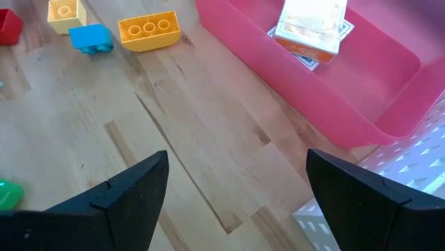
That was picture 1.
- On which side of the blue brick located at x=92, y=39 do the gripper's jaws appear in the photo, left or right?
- right
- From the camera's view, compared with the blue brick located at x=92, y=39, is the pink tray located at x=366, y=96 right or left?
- right
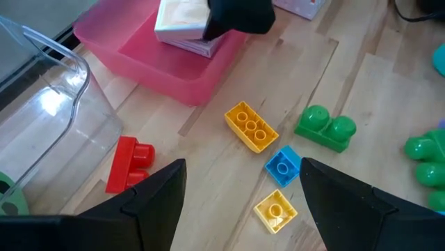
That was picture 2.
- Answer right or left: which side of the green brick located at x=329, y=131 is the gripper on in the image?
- left
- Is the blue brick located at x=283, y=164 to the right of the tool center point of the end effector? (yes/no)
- yes
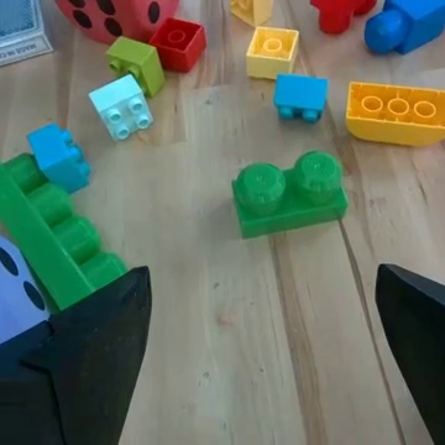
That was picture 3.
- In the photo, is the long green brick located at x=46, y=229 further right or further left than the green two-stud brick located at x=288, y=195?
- left
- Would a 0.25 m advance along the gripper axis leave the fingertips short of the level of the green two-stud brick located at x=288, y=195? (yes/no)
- no
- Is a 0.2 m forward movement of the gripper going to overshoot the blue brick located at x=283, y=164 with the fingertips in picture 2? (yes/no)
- yes
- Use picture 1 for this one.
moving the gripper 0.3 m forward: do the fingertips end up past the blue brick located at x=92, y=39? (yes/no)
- yes
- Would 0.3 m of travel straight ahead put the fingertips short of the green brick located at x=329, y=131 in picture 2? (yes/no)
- no
